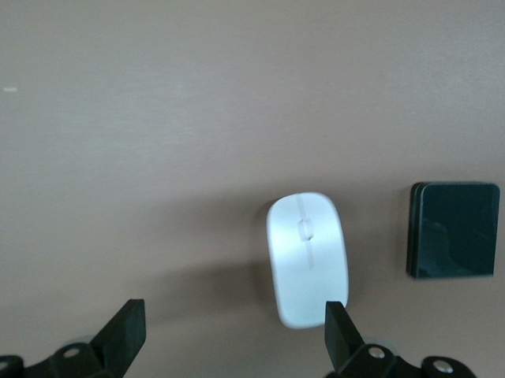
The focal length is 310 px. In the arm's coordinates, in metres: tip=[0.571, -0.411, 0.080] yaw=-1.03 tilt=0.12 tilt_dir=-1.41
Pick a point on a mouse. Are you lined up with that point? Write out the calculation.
Mouse: at (308, 260)
Going straight down, the gripper lands at: (230, 256)
Error right in the picture ≈ 0.055 m
Error up in the picture ≈ 0.003 m
Picture right, in the arm's axes = (cos(yaw), sin(yaw)) = (cos(-1.03), sin(-1.03)) = (0.515, -0.857)
Picture up, in the arm's axes = (-sin(yaw), cos(yaw)) = (0.857, 0.515)
Move = error right × picture right + error up × picture up = 0.055 × (0.515, -0.857) + 0.003 × (0.857, 0.515) = (0.031, -0.046) m
Target = tip + move = (0.571, -0.411) + (0.031, -0.046) = (0.602, -0.457) m
Length of the move = √(0.031² + (-0.046)²) = 0.055 m
Lined up (within 0.02 m)? 0.055 ≥ 0.02, so no
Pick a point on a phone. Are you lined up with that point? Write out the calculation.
Phone: at (453, 230)
Going straight down, the gripper lands at: (230, 256)
Error right in the picture ≈ 0.185 m
Error up in the picture ≈ 0.014 m
Picture right, in the arm's axes = (cos(yaw), sin(yaw)) = (cos(-1.03), sin(-1.03)) = (0.515, -0.857)
Picture up, in the arm's axes = (-sin(yaw), cos(yaw)) = (0.857, 0.515)
Move = error right × picture right + error up × picture up = 0.185 × (0.515, -0.857) + 0.014 × (0.857, 0.515) = (0.107, -0.151) m
Target = tip + move = (0.571, -0.411) + (0.107, -0.151) = (0.678, -0.562) m
Length of the move = √(0.107² + (-0.151)²) = 0.185 m
Lined up (within 0.02 m)? 0.185 ≥ 0.02, so no
